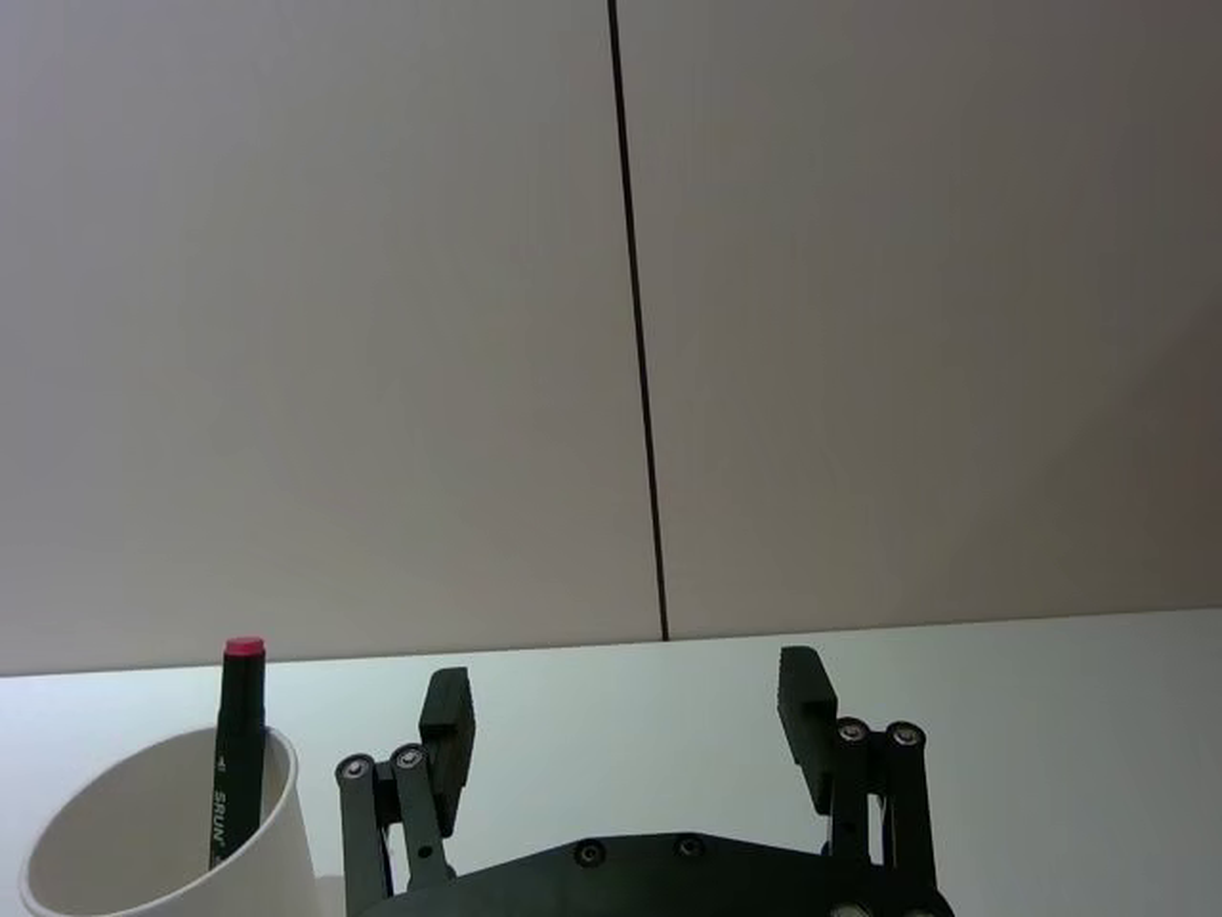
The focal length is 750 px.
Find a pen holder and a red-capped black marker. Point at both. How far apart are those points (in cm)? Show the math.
Pen holder: at (161, 843), depth ≈ 30.5 cm
Red-capped black marker: at (233, 751), depth ≈ 28.8 cm
Offset across the image ≈ 5.9 cm
Depth offset = 30.5 - 28.8 = 1.7 cm
Total distance = √(offset across the image² + depth offset²) = √(5.9² + 1.7²) = 6.1 cm
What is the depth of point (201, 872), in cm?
31.6
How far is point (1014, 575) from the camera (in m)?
0.48
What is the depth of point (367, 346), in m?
0.44
